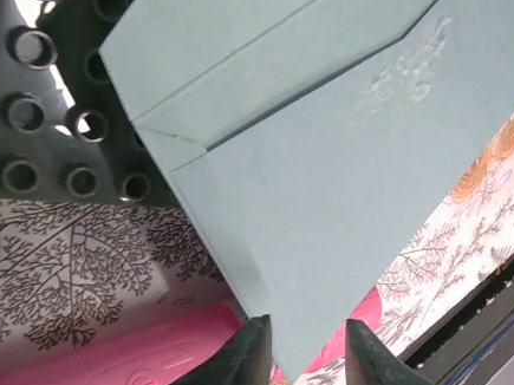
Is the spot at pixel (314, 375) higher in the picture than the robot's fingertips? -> No.
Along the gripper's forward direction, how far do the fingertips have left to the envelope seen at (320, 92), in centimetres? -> Estimated 6.6 cm.
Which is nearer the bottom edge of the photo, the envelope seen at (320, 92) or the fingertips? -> The fingertips are nearer the bottom of the photo than the envelope seen at (320, 92).
